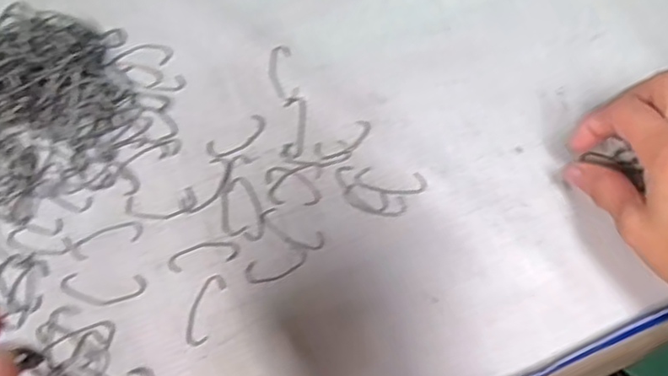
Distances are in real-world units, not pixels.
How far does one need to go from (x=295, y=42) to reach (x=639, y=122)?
0.21 m

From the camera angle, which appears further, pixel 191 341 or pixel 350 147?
pixel 350 147

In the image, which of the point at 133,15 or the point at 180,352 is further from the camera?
the point at 133,15

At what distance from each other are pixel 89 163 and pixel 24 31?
0.10 m

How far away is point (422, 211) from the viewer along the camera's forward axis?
367mm

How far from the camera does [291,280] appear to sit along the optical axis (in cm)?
35.5

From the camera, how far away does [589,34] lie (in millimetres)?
402

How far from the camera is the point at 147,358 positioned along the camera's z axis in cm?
34.2

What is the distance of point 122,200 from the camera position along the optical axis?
1.214 feet

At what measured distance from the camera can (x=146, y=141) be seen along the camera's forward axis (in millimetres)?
381

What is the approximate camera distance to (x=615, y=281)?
35.4cm

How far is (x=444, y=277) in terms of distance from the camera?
35.5cm

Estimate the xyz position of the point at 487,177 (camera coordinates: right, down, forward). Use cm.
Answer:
(9.2, -0.6, 37.4)

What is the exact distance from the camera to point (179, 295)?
352 mm

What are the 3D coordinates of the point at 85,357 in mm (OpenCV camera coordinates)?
(-138, 95, 342)

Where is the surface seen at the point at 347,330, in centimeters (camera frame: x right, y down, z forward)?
(0.8, 8.0, 34.8)

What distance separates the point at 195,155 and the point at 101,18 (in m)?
0.12

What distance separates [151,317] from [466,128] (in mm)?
219

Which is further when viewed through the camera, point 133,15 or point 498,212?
point 133,15

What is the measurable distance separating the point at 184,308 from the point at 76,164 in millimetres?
114

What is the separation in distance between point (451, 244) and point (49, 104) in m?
0.26
